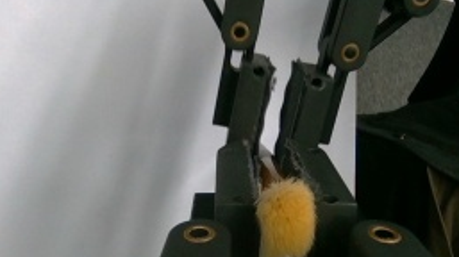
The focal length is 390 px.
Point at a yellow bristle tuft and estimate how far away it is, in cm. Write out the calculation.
Position in the image: (286, 222)
Endpoints: (261, 229), (314, 222)
Size in the image = sqrt((314 - 261)^2 + (229 - 222)^2) = 53 px
Actual size ≈ 1.0 cm
Distance = focal length * actual size / size in the image = 390 * 1.0 / 53 = 7.4 cm
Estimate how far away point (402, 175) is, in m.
0.372
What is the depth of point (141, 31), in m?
0.274
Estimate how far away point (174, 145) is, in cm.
24.4
